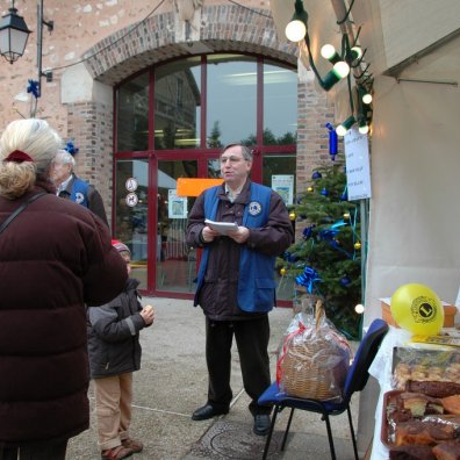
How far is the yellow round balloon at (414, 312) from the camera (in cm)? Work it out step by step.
Edge pixels: (417, 283), (417, 340)
Real size ≈ 30.3 cm
Size in pixels = 340 − 283 = 57 px
Focal length ≈ 530 px
Depth = focal length × real size / size in pixels = 530 × 30.3 / 57 = 281.7 cm
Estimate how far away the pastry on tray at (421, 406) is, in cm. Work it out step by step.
Edge pixels: (400, 404), (443, 408)
Real size ≈ 16.5 cm
Size in pixels = √((443 − 400)² + (408 − 404)²) = 43 px
Depth = focal length × real size / size in pixels = 530 × 16.5 / 43 = 203.4 cm
